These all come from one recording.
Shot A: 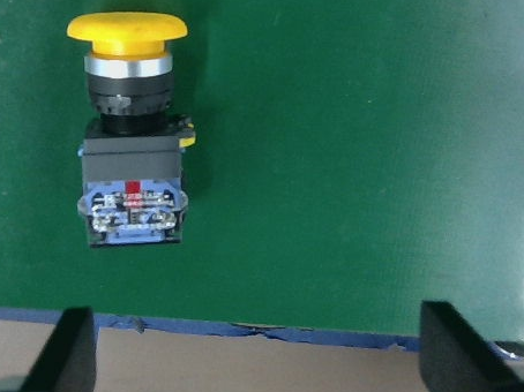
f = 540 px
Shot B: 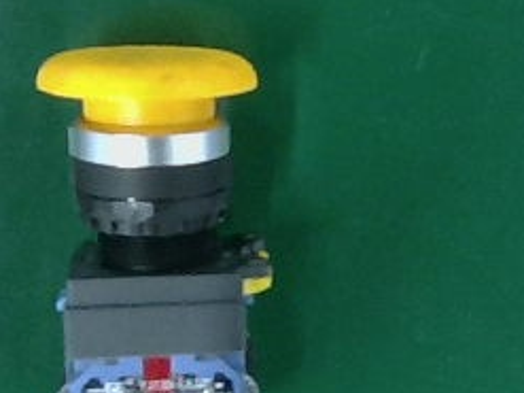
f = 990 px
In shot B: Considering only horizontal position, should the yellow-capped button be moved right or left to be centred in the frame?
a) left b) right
b

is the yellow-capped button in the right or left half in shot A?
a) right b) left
b

